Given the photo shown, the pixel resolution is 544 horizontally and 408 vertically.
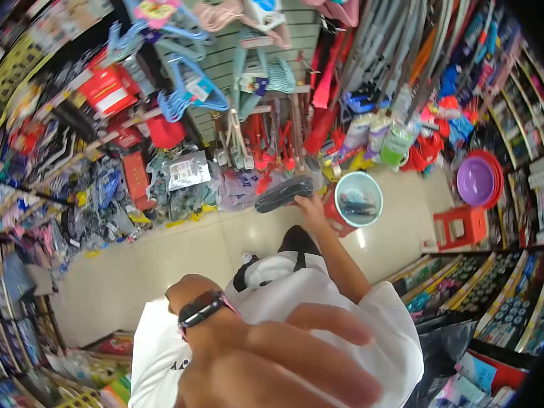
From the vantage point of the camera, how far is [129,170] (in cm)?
98.9

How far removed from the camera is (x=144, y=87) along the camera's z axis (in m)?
0.61

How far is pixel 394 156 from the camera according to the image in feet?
3.60

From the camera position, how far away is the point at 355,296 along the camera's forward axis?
0.38 metres

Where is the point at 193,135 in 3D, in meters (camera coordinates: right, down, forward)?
(-0.427, -0.380, 1.056)

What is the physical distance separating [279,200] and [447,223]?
6.418ft

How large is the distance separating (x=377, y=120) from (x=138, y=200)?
4.626ft

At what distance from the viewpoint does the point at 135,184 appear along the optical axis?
3.229ft

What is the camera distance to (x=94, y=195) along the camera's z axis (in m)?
1.01

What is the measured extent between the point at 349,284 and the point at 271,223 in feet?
4.13

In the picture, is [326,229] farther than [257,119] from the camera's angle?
No

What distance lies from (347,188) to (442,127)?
50.15 inches

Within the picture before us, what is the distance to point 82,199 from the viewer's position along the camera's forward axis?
3.631 ft

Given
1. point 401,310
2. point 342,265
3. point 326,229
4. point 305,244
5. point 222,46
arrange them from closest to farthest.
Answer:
point 401,310 < point 342,265 < point 326,229 < point 222,46 < point 305,244

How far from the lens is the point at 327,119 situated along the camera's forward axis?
0.96 m

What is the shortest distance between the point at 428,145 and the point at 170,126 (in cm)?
177.3

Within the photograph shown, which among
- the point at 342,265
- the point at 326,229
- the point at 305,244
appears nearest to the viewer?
the point at 342,265

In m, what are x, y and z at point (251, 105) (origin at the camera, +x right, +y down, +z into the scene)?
(-0.078, -0.399, 0.772)

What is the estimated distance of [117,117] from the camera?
71.4 cm

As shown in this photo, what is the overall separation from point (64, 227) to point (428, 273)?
299.1 cm

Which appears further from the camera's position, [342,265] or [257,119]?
[257,119]

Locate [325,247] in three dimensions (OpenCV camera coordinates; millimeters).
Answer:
(130, 103, 482)
